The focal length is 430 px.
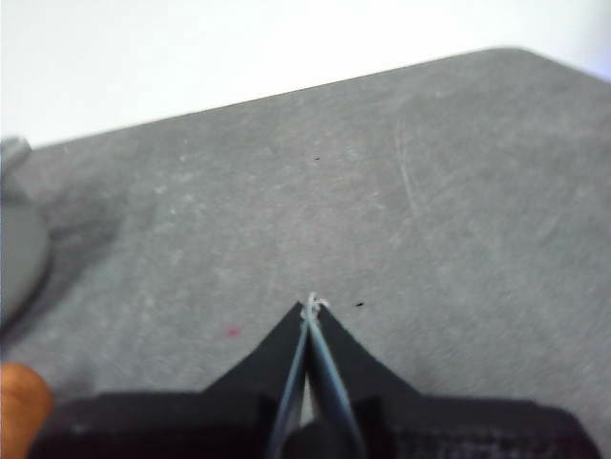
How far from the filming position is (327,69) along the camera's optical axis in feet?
2.35

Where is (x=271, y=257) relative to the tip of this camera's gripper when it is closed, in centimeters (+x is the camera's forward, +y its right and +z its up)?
(22.4, -3.4, 0.1)

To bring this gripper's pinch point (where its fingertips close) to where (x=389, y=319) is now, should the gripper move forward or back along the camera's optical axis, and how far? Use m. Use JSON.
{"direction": "forward", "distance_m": 0.146}

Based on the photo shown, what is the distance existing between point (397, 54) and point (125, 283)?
57.1 centimetres

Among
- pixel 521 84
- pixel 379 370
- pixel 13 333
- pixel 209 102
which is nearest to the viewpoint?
pixel 379 370

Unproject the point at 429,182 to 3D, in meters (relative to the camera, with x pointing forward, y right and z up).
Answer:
(0.411, 0.111, 0.044)

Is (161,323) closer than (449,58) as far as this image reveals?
Yes

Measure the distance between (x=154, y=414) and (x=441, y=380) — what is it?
21.4 cm

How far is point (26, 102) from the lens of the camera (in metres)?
0.69

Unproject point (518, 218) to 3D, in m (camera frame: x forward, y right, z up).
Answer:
(0.340, 0.162, 0.008)

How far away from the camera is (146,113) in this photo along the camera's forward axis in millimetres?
722

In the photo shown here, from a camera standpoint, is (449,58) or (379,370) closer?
(379,370)

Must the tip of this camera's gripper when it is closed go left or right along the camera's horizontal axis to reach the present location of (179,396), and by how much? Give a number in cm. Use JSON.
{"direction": "left", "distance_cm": 1.8}

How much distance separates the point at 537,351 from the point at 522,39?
657 millimetres

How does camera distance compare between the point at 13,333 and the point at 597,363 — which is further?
the point at 13,333

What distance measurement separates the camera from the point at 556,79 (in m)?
0.56

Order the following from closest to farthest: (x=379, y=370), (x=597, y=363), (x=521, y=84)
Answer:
(x=379, y=370) → (x=597, y=363) → (x=521, y=84)

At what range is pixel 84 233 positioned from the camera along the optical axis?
1.479ft

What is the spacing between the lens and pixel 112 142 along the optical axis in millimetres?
687

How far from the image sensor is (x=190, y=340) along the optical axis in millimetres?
297

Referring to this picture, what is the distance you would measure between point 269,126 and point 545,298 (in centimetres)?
44.8

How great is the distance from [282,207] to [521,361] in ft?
0.83

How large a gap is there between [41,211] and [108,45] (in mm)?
291

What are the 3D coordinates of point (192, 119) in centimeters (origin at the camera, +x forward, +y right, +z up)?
(71.4, -20.0, 18.0)

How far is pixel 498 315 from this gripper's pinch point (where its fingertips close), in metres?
0.18

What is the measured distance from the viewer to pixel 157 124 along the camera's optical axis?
723mm

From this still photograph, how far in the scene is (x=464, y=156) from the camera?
43.9 centimetres
